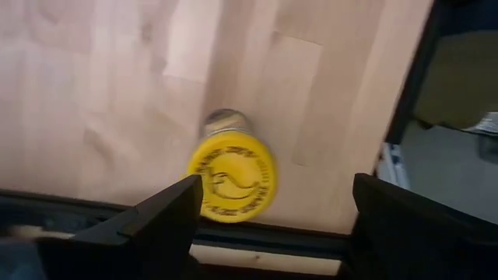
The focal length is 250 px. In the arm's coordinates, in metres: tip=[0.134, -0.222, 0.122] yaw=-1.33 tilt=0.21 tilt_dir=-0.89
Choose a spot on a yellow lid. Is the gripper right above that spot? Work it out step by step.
Yellow lid: pixel (232, 162)
Where the gripper would land: (263, 169)
Error right in the picture: about -0.015 m
Error up in the picture: about 0.005 m
Picture right, in the arm's axes = (cos(yaw), sin(yaw)) = (cos(-1.33), sin(-1.33)) = (0.238, -0.971)
Picture up, in the arm's axes = (-sin(yaw), cos(yaw)) = (0.971, 0.238)
Move = error right * picture right + error up * picture up = -0.015 * (0.238, -0.971) + 0.005 * (0.971, 0.238) = (0.001, 0.016) m
Target = tip + move = (0.134, -0.222) + (0.001, 0.016) = (0.135, -0.206) m
Distance to move = sqrt(0.001^2 + 0.016^2) = 0.016 m
Lined up (within 0.02 m)? 0.016 < 0.02, so yes
